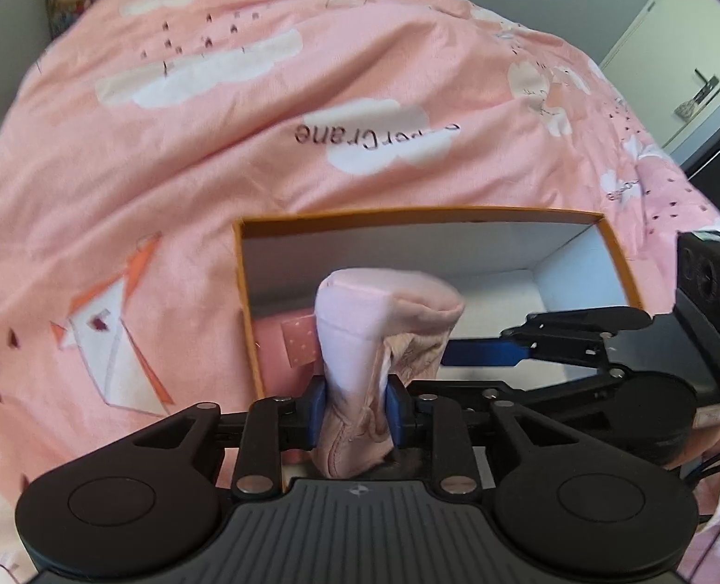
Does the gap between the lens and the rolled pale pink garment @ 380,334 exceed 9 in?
no
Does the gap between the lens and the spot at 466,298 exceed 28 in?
no
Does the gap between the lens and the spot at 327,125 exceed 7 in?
yes
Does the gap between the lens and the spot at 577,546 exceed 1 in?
yes
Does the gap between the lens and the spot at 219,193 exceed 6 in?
yes
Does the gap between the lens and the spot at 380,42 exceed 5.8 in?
yes
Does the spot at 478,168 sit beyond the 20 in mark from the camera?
no
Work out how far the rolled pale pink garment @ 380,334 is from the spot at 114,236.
approx. 8.4 in
